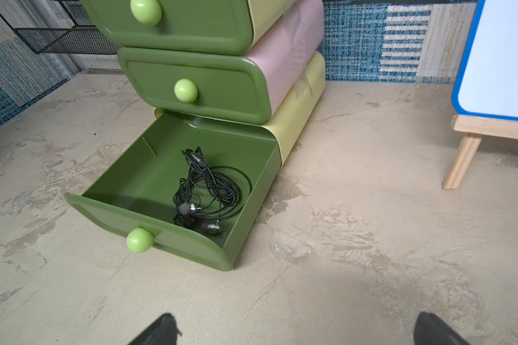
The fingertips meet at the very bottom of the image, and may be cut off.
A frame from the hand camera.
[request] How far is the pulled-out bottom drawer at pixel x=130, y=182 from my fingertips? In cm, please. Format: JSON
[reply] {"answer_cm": 34.5}
